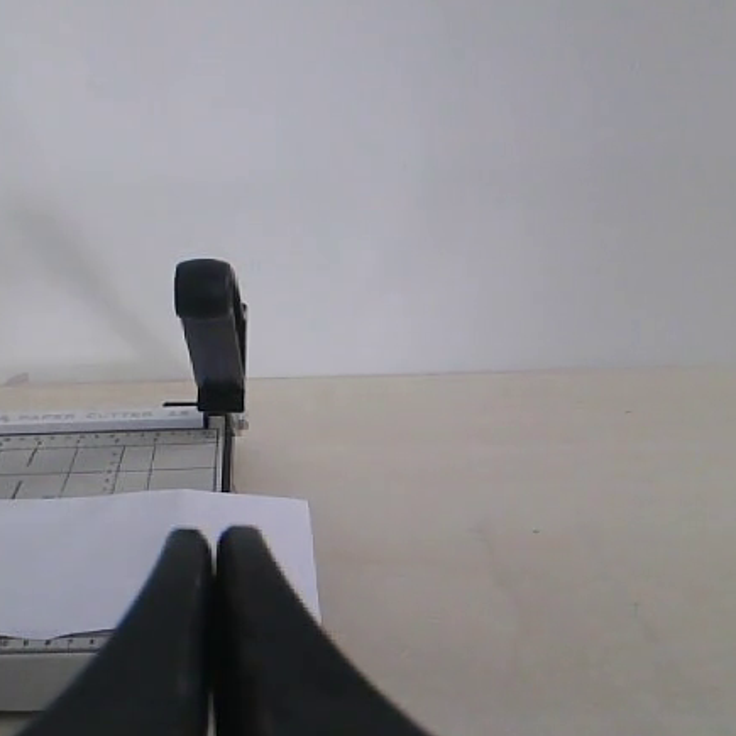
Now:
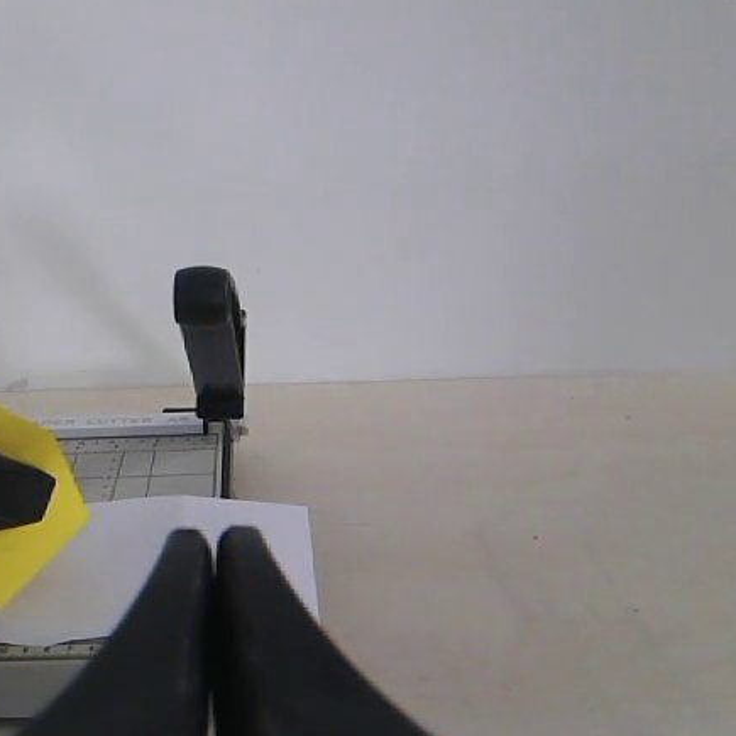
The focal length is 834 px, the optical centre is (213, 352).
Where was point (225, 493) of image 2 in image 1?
[226, 487]
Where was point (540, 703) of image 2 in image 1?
[540, 696]
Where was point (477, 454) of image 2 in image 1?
[478, 448]
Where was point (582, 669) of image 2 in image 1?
[583, 663]
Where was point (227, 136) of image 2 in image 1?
[228, 129]
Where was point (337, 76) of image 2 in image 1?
[338, 70]
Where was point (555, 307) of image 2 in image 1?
[556, 301]
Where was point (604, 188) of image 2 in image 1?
[606, 183]
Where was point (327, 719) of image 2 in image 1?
on the gripper
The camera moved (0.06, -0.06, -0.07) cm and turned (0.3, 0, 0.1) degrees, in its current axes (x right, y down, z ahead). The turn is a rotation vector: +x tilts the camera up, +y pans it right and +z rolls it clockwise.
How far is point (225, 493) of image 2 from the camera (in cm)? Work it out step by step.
Same point in image 1: (226, 487)
Lens distortion: small
With the camera's turn undone = (226, 487) rotated by (-0.3, 0, -0.1) degrees = (226, 491)
Shift in y = 491 − 493 = -2 px, too small to triangulate
Depth ≈ 48.7 cm
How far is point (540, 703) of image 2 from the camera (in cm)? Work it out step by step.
Same point in image 1: (540, 696)
Lens distortion: small
With the camera's turn undone = (540, 696) rotated by (-0.3, 0, -0.1) degrees = (541, 701)
Shift in y = 701 − 703 = -2 px, too small to triangulate
Depth ≈ 38.2 cm
